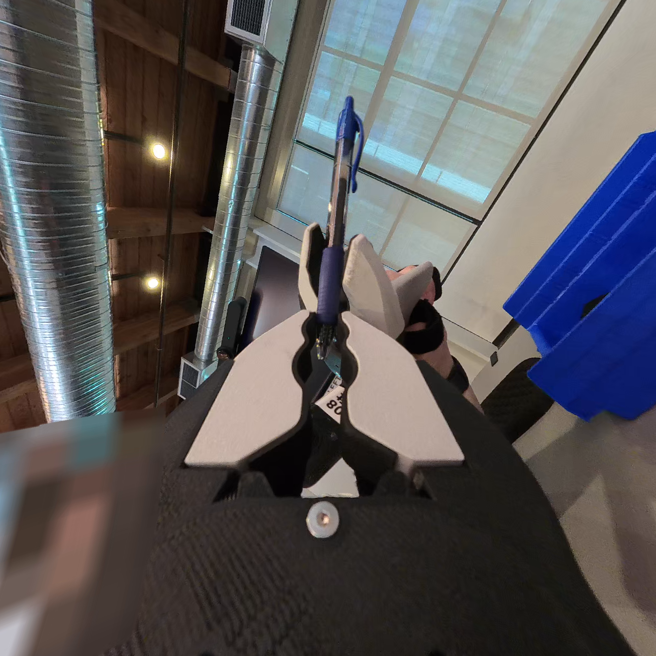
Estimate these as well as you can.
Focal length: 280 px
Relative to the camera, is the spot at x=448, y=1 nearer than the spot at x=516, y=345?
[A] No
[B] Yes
A
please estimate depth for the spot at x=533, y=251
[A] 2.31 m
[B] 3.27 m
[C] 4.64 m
A
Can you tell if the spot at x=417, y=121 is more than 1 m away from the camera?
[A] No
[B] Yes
B
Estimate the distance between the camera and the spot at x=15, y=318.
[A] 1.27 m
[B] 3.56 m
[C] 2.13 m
C
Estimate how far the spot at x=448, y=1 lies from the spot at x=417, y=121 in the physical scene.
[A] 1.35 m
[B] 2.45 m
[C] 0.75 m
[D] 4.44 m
C
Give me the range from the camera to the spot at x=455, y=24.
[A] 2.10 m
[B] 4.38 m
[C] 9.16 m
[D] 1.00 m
A
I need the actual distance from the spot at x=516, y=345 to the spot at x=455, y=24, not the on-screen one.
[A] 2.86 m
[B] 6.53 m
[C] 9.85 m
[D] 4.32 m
A
